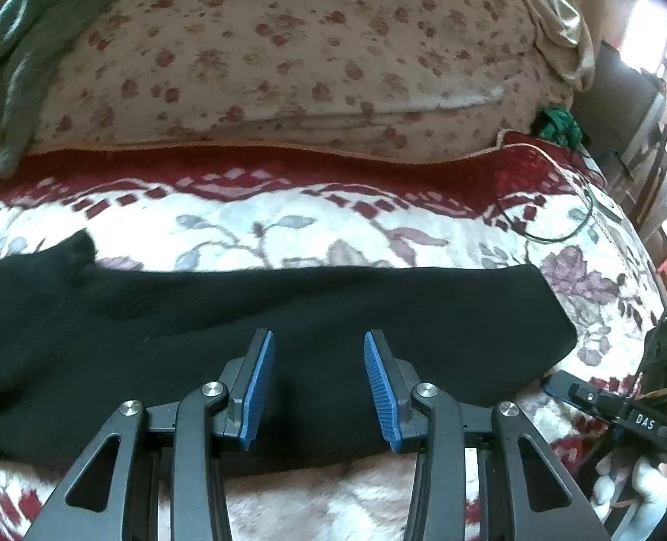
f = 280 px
Estimate the real-world distance between the spot at (428, 287) and the spot at (483, 370).
roughly 7.4 cm
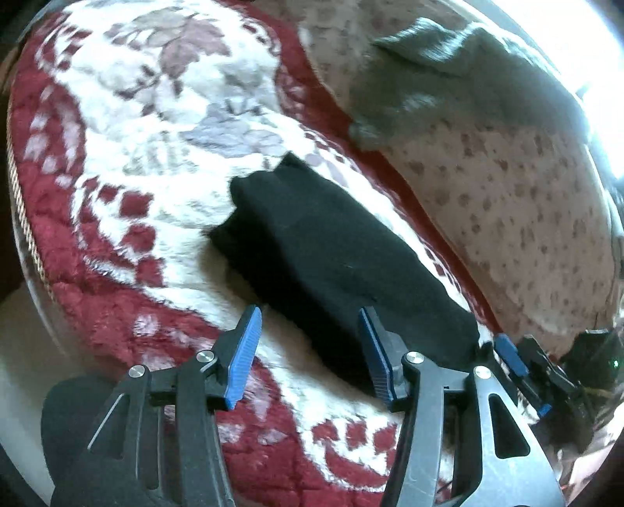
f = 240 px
Estimate the real-world distance between the spot at (383, 450) and the spot at (109, 238).
roughly 27.2 cm
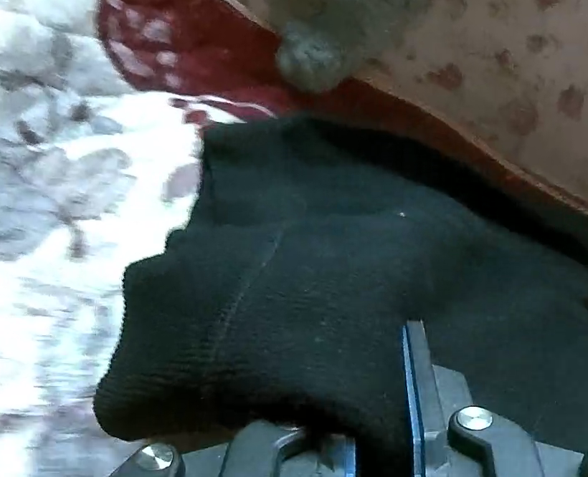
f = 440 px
Estimate the real-world distance between the spot at (449, 96) and the spot at (39, 247).
roughly 34.5 cm
